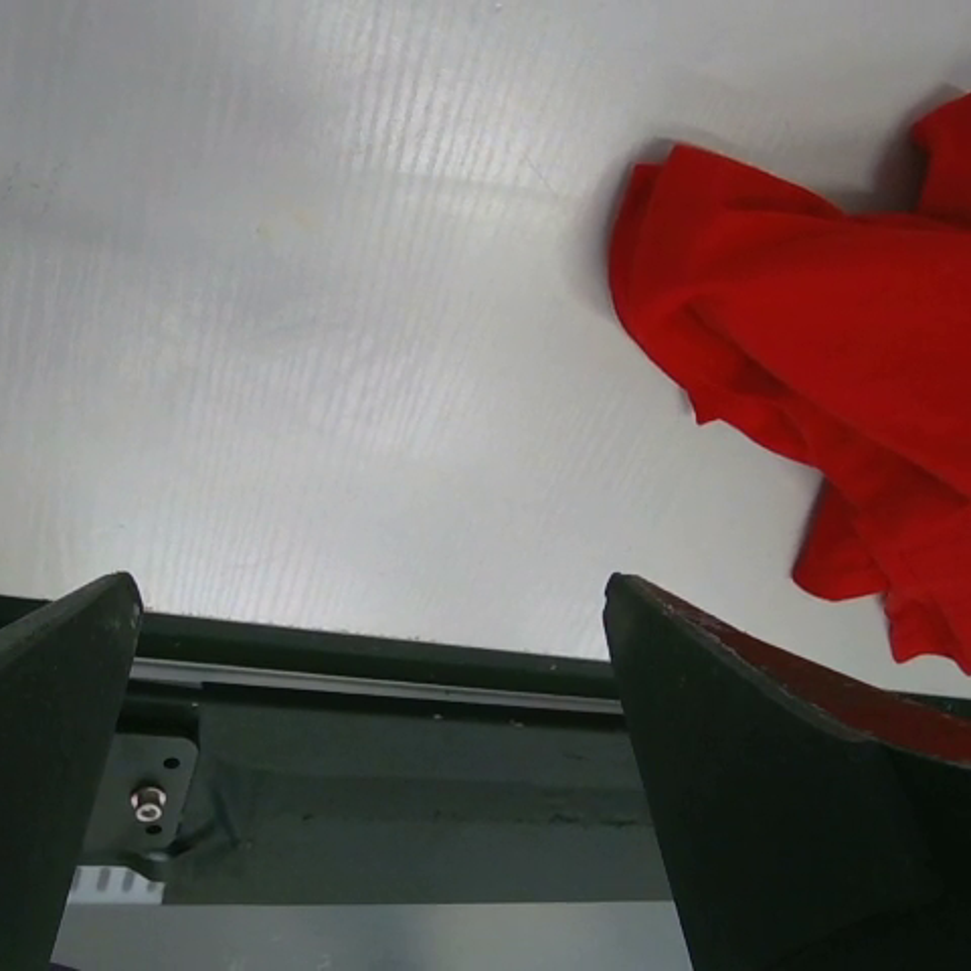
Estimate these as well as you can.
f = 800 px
Q: Distance, please: fingertips to the cloth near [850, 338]. Roughly is fine.
A: 171 mm
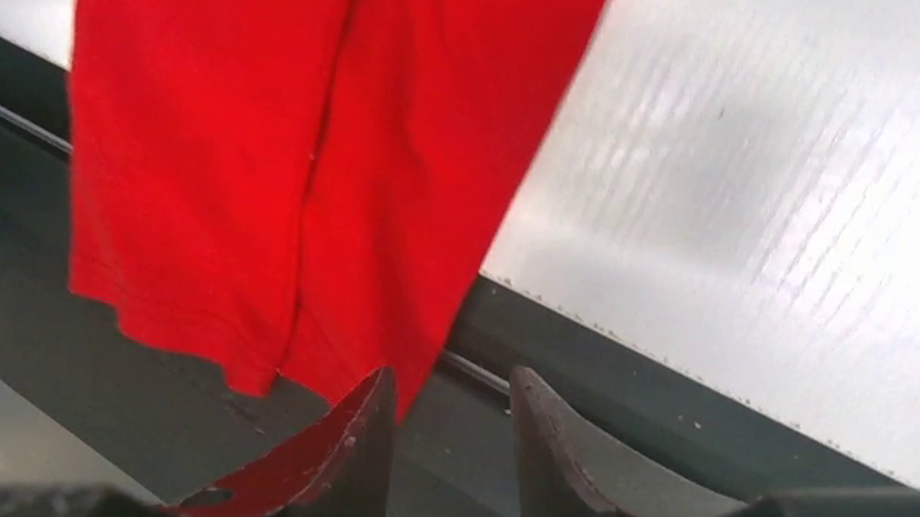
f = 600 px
Q: Distance, please: fingertips to the red cloth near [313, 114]. Roughly is fine.
A: 100 mm
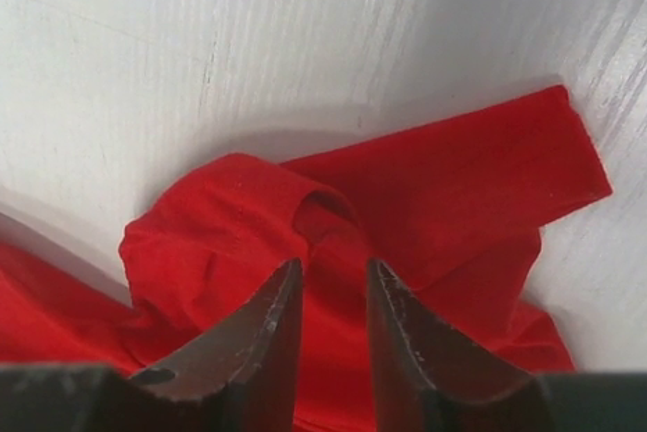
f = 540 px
Q: Distance, please: fingertips to the red cloth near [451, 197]. Roughly is fine.
A: 39 mm
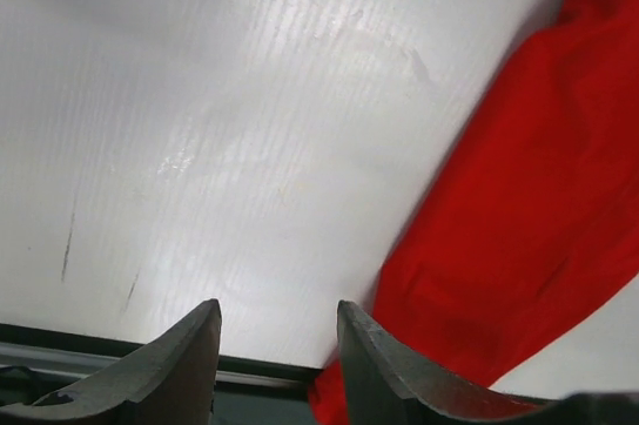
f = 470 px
Q: Distance, please: fingertips to the red cloth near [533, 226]. Roughly is fine.
A: 221 mm
